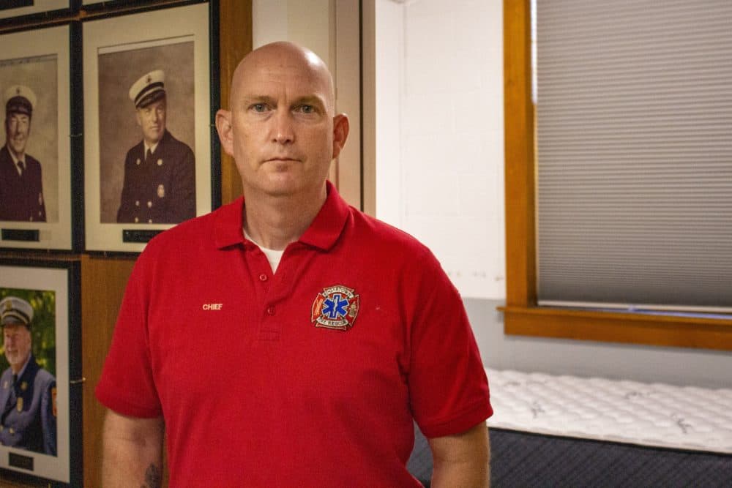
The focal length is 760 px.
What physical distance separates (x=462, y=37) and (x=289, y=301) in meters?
3.10

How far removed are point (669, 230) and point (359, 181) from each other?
2411 millimetres

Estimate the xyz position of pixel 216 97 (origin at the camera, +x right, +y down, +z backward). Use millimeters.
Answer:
(-363, -355, -1856)

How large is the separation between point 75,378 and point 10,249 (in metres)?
0.43

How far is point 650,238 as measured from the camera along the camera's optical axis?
3.78 m

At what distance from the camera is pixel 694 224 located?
12.0 feet

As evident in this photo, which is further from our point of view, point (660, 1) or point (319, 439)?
point (660, 1)

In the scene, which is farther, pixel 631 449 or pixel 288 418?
pixel 631 449

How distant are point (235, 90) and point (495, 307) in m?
2.91

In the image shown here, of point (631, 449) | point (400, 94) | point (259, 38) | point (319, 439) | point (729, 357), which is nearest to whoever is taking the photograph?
point (319, 439)

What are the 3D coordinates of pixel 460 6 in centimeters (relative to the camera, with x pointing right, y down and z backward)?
(50, -125, -404)

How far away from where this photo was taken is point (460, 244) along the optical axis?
4.12 meters

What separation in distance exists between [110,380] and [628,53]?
3.21 metres

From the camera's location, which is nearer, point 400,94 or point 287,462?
point 287,462

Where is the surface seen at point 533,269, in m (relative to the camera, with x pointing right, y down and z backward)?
(0.88, 0.13, -4.00)

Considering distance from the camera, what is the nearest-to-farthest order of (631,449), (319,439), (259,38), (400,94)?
1. (319,439)
2. (259,38)
3. (631,449)
4. (400,94)

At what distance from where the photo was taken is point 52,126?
209cm

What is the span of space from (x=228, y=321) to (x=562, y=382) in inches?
105

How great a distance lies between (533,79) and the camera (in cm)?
397

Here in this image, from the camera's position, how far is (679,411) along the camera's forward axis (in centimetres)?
300

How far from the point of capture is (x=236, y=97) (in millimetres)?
1321

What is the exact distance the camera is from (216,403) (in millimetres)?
1240

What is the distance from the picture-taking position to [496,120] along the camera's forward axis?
4004mm
